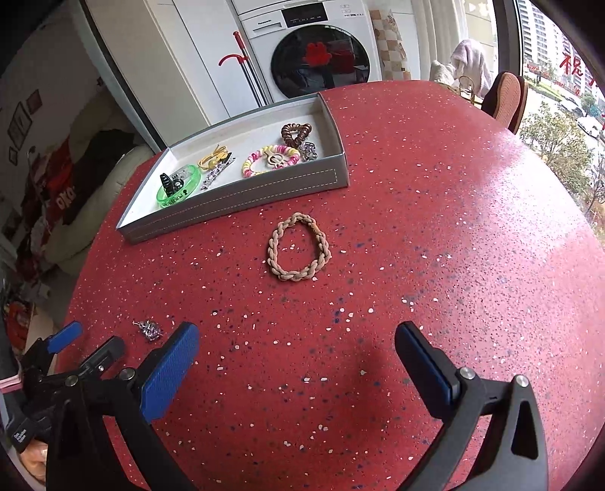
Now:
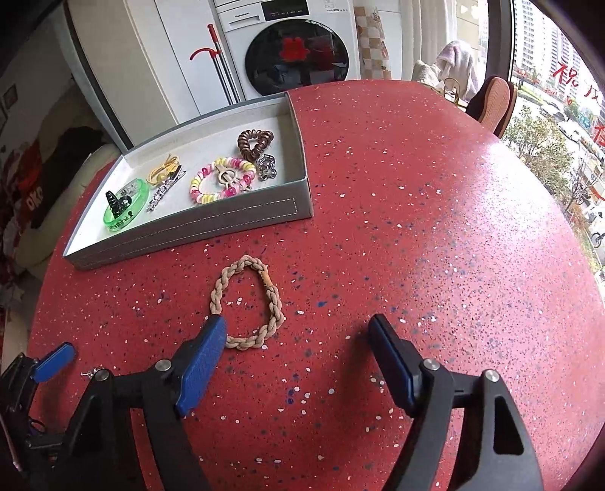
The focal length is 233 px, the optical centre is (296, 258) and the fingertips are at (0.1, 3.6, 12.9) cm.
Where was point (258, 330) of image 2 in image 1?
[309, 265]
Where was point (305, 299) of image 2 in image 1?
[347, 242]
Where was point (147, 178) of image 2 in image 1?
[198, 164]
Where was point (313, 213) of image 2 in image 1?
[349, 183]
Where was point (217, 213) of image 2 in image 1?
[269, 182]
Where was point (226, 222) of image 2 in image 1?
[277, 190]
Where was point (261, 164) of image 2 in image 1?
[303, 149]
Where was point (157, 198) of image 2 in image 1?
[210, 179]
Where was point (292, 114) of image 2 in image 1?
[326, 110]
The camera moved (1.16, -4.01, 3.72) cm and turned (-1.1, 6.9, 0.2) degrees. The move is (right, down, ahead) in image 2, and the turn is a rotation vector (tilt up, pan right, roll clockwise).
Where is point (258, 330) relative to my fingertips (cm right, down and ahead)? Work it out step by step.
Match in image 1: (309, 265)
Lens distortion: small
Without the rotation = (309, 265) rotated by (1.1, -6.9, -0.2) degrees = (281, 261)
Parallax in y = 261 - 330 = -69 px
Pixels from centre = 261 - 258 = 3 px
Depth = (focal length * move down - pixels from centre * move ahead) / parallax = (233 * (-4.01) - 3 * 3.72) / (-69) = (-934.33 - 11.16) / (-69) = -945.49 / (-69) = 13.7 cm
Right of the camera ~ -2.3 cm
Down from the camera ~ 4.5 cm
From the fingertips = (right, down, depth) - fingertips = (-2.3, 4.5, 13.7) - (0.1, 3.6, 12.9) = (-2.4, 0.9, 0.8) cm
Is that point where the fingertips would close? maybe
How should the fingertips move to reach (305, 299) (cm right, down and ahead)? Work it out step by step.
Match in image 1: (347, 242)
Lens distortion: small
Without the rotation = (347, 242) rotated by (1.1, -6.9, -0.2) degrees = (318, 238)
Parallax in y = 238 - 299 = -61 px
Pixels from centre = 238 - 258 = -20 px
Depth = (focal length * move down - pixels from centre * move ahead) / parallax = (233 * (-4.01) - (-20) * 3.72) / (-61) = (-934.33 - (-74.4)) / (-61) = -859.93 / (-61) = 14.1 cm
Right of the camera = (x - centre x) * depth / focal length = (305 - 296) * 14.1 / 233 = 0.5 cm
Down from the camera = (y - centre y) * depth / focal length = (299 - 258) * 14.1 / 233 = 2.5 cm
From the fingertips = (right, down, depth) - fingertips = (0.5, 2.5, 14.1) - (0.1, 3.6, 12.9) = (0.4, -1.1, 1.2) cm
Is that point where the fingertips would close? maybe
